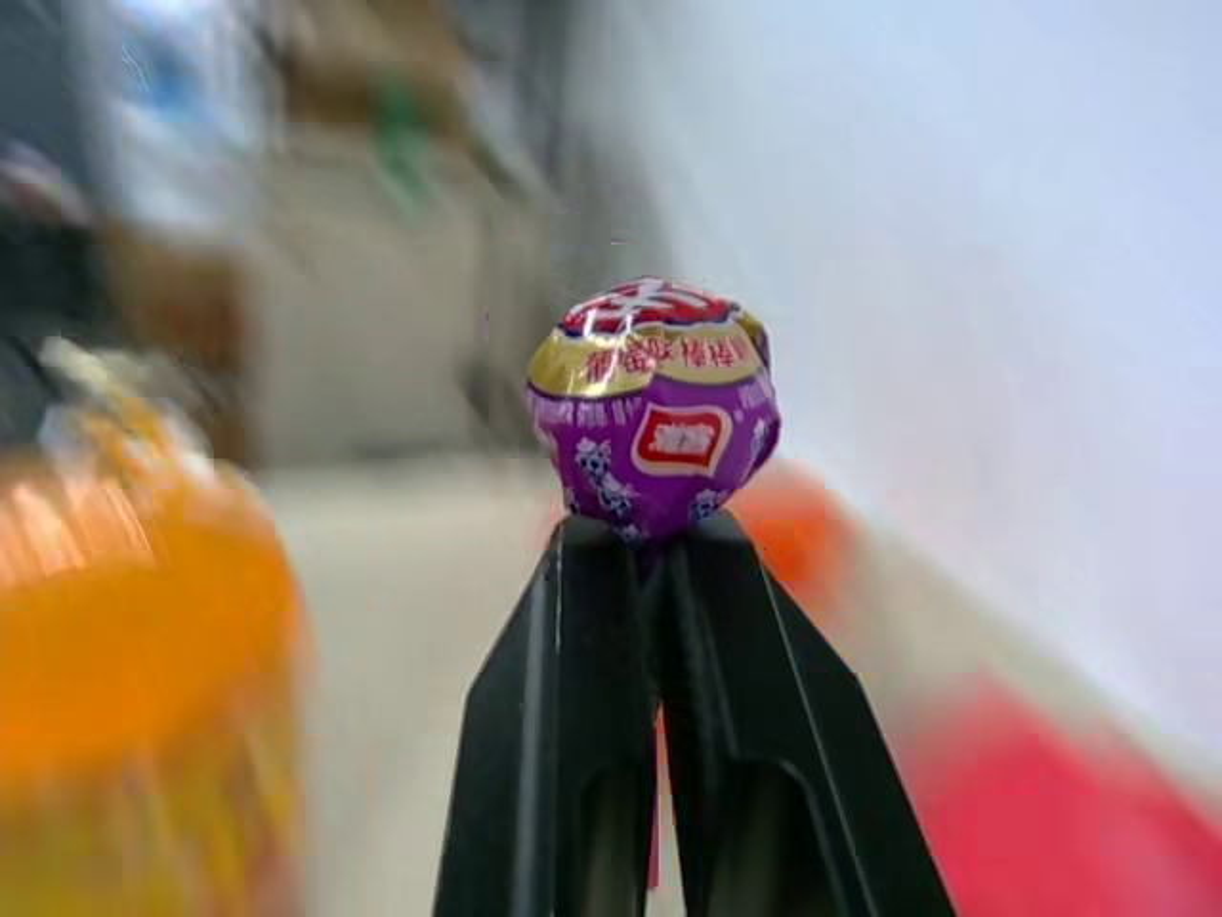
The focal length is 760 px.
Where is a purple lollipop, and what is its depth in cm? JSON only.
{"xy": [655, 407], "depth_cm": 7.6}
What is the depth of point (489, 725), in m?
0.06
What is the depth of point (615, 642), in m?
0.07
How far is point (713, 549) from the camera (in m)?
0.08
